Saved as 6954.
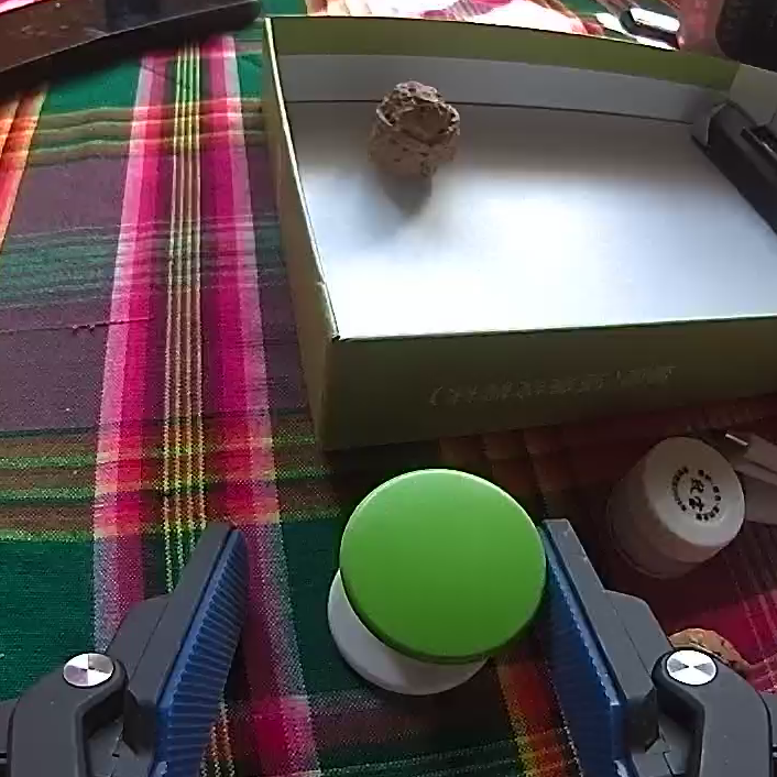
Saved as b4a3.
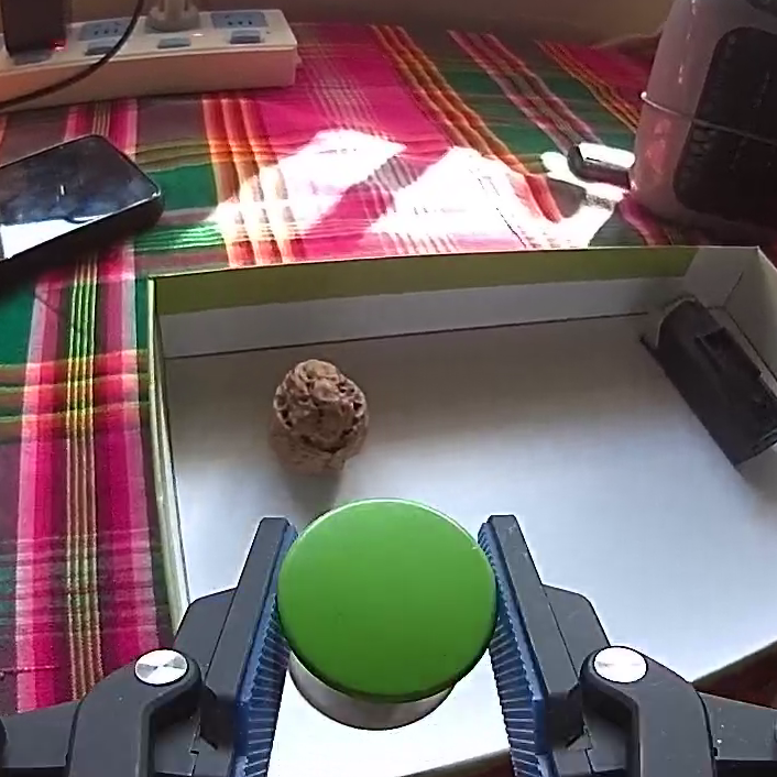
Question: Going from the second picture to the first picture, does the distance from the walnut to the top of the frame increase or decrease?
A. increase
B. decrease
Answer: B

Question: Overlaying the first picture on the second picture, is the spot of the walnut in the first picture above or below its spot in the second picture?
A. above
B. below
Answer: A

